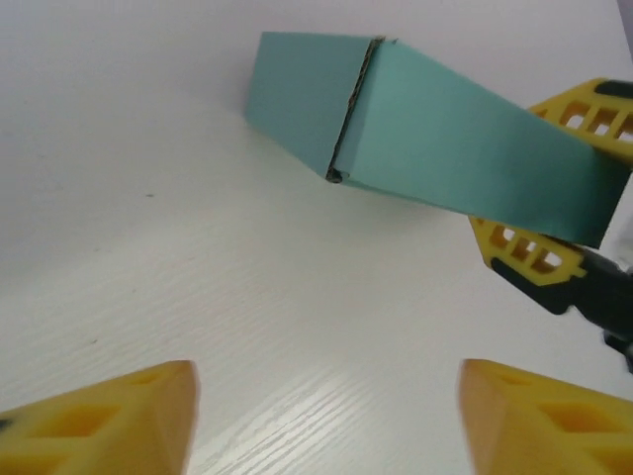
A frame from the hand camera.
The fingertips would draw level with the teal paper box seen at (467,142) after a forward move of 4.7 centimetres.
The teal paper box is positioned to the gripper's right.
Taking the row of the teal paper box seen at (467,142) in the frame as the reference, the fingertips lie below it.
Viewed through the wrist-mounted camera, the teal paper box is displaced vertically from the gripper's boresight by 4.7 centimetres up.
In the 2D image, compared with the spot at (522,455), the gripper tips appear higher.
